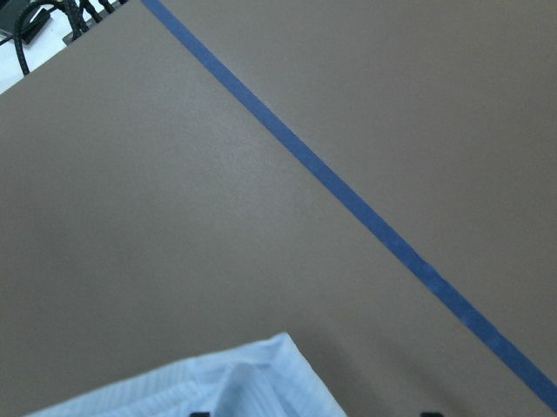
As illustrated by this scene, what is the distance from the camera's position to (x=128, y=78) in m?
0.275

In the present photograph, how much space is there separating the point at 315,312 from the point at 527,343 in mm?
106

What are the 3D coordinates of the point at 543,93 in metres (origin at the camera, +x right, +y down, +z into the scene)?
(0.160, -0.069, 0.243)

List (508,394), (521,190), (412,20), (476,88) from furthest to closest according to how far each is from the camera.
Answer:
1. (412,20)
2. (476,88)
3. (521,190)
4. (508,394)

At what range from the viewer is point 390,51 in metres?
0.263

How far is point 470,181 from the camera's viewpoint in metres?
0.229

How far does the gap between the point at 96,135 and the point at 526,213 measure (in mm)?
264

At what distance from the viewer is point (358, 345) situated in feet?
0.675

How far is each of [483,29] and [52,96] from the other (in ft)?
0.959

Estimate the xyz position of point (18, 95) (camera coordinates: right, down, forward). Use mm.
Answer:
(-182, -78, 279)

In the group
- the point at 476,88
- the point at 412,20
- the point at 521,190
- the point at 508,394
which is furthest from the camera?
the point at 412,20

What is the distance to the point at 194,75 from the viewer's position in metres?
0.271

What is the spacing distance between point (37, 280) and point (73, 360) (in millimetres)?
52

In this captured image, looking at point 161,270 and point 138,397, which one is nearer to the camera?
point 138,397

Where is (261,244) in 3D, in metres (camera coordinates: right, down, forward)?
(-0.010, 0.021, 0.228)

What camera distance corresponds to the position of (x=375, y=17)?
0.897 feet

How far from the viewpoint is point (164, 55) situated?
279 mm

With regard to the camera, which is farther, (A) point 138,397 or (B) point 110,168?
(B) point 110,168

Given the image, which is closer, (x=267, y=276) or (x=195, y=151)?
(x=267, y=276)

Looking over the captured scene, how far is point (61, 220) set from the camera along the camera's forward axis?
24.4 cm

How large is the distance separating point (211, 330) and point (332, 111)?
14.9 cm

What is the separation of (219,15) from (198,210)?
14.7 centimetres

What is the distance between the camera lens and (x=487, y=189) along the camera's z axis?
8.92 inches
